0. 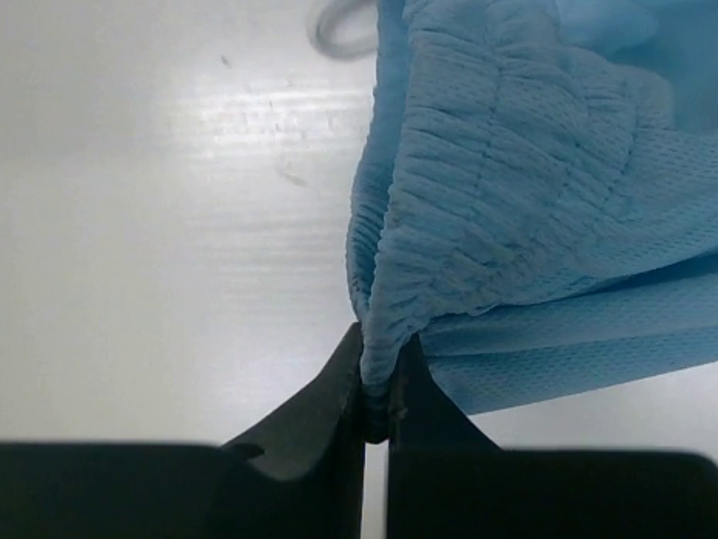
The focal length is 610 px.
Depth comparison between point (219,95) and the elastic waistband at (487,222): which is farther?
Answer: point (219,95)
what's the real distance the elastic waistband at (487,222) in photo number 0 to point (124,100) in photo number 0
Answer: about 0.192 metres
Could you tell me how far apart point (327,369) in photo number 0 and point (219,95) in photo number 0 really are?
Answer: about 0.193 metres
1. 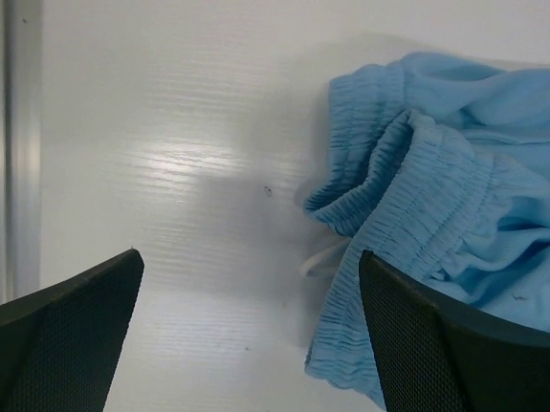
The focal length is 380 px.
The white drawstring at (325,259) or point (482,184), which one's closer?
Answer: point (482,184)
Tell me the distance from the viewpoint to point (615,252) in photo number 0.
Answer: about 0.201 metres
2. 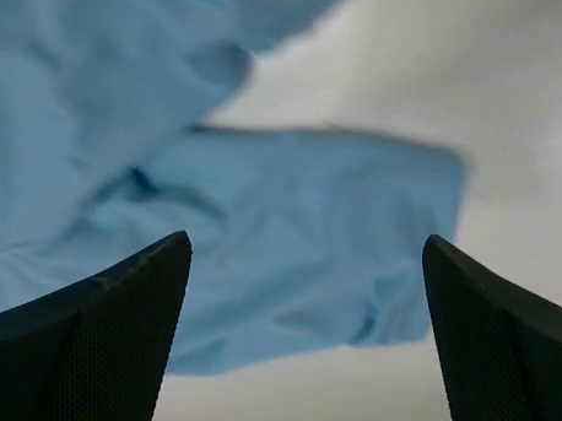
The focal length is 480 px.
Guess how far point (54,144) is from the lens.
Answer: about 0.293 metres
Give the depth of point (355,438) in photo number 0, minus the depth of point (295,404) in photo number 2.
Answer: -0.265 metres
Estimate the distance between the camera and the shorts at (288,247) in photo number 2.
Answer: about 0.282 metres
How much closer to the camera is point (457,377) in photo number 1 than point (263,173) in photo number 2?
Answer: 0.191 metres
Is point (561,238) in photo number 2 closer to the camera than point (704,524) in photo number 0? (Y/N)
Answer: N
